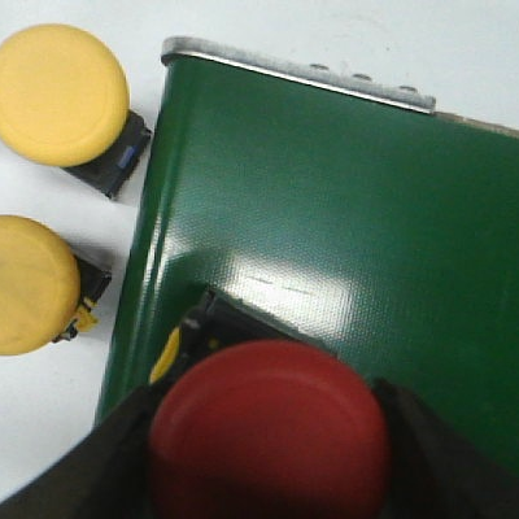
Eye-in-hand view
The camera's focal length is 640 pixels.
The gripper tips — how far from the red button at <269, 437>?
Estimated at 21 millimeters.

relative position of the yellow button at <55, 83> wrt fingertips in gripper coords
The yellow button at <55, 83> is 56 millimeters left, 62 millimeters up and 84 millimeters forward.

